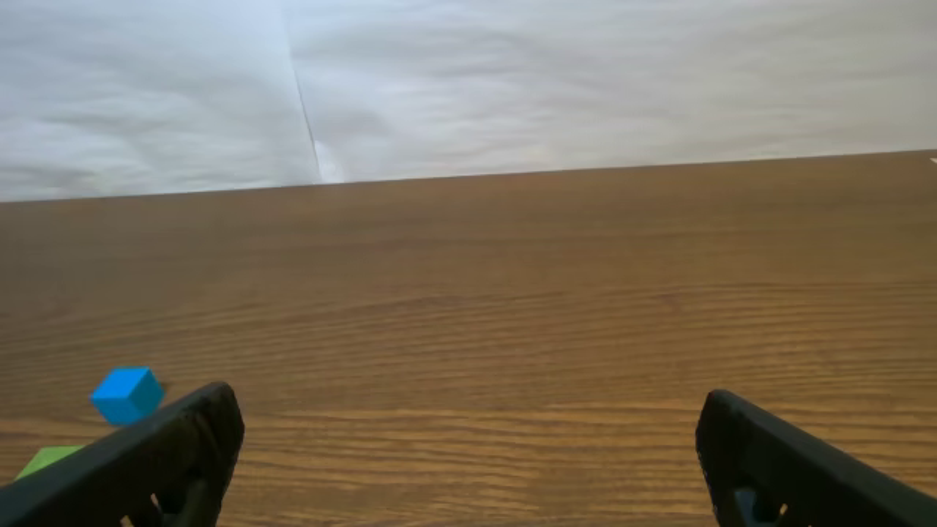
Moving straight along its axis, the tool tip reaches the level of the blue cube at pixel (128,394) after 0.129 meters.
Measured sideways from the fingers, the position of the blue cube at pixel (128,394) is 0.231 meters to the left.
